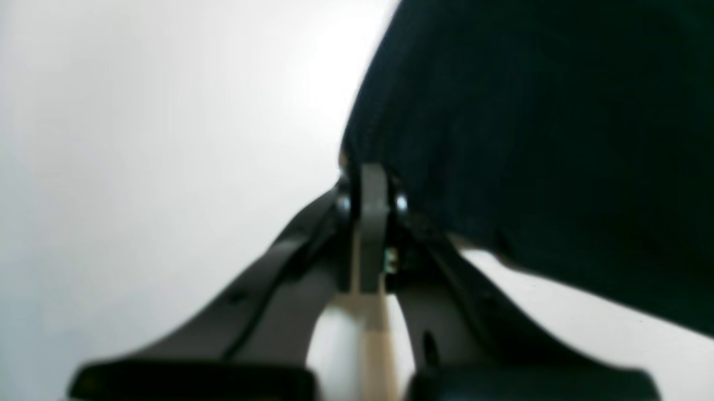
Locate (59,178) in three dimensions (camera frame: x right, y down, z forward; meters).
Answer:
(-0.122, -0.010, 0.120)

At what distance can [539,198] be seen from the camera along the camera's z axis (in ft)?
0.467

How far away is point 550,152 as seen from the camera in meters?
0.143

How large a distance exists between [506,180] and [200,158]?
0.134 metres

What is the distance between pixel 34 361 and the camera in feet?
0.385

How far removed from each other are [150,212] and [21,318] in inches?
2.59

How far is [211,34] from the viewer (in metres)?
0.125

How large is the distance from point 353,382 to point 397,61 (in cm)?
13.6

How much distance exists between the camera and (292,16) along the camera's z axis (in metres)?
0.127

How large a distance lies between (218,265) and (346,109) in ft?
0.273

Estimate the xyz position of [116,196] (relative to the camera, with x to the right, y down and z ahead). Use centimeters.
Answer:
(-9.9, -0.3, 12.1)

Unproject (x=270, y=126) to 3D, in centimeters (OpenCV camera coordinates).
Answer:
(-3.8, -3.2, 12.5)

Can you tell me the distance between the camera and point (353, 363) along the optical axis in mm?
124

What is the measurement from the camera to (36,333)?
0.118 metres

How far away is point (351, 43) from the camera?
12.9 centimetres

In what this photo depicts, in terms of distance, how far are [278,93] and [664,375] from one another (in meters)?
0.212

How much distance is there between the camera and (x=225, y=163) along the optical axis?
4.88 inches

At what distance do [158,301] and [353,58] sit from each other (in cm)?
12.8
